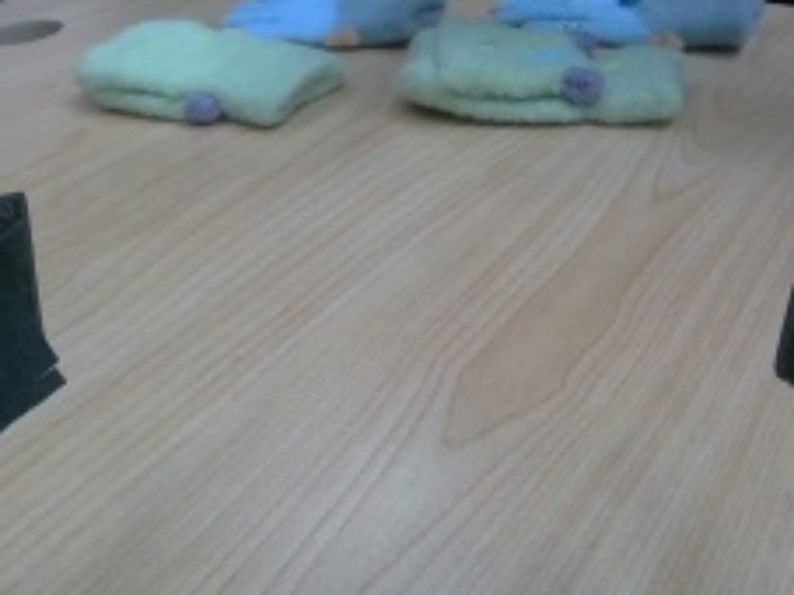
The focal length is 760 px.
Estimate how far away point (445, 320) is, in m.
0.207
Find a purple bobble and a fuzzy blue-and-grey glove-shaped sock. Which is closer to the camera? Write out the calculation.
Purple bobble: pixel (582, 82), depth ≈ 29.7 cm
Fuzzy blue-and-grey glove-shaped sock: pixel (624, 15), depth ≈ 39.0 cm
Depths: 29.7 < 39.0
Closer to the camera: purple bobble
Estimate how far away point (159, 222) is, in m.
0.261
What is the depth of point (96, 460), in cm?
17.2
